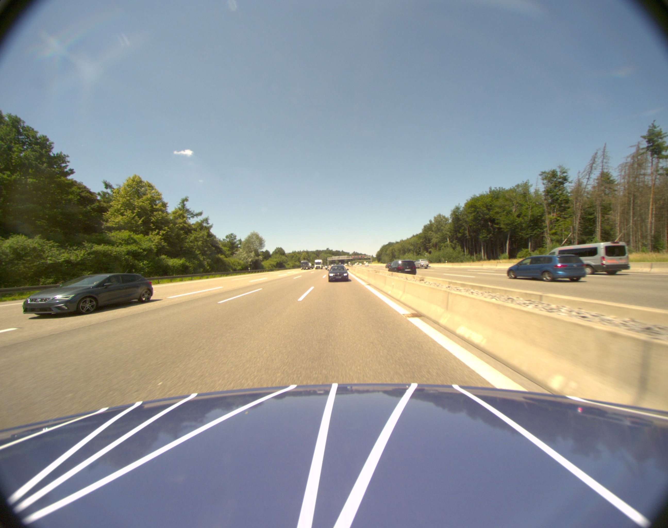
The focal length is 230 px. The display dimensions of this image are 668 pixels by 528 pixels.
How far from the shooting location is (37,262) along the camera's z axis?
63.9ft

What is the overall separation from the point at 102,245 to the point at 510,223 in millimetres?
89723

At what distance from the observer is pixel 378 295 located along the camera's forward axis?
38.3 feet

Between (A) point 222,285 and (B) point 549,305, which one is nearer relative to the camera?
(B) point 549,305

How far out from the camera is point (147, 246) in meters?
30.7

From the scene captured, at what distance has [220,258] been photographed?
159ft

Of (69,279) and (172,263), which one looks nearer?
(69,279)

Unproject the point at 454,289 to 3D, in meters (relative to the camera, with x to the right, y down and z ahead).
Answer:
(3.70, 0.73, 7.31)

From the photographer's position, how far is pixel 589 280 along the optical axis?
38.6 feet

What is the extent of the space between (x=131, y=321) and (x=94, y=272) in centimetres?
2437

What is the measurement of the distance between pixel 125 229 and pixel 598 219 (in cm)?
10897

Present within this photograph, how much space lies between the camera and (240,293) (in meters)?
14.5

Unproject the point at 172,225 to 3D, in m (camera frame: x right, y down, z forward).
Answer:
(-26.11, -6.46, 37.48)

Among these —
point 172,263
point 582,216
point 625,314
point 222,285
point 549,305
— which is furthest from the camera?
point 582,216

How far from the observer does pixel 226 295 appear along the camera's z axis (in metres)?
13.7

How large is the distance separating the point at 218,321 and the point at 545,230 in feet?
309

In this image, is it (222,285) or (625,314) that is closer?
(625,314)

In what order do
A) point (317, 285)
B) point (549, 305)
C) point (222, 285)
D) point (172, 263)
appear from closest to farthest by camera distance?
point (549, 305)
point (317, 285)
point (222, 285)
point (172, 263)

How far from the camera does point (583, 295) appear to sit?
9.49m

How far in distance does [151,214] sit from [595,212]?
103579 millimetres

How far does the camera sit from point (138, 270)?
29.1 m

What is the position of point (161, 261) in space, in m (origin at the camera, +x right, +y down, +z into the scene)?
(-24.53, -0.75, 33.11)

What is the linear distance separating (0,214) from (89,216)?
50.0 feet
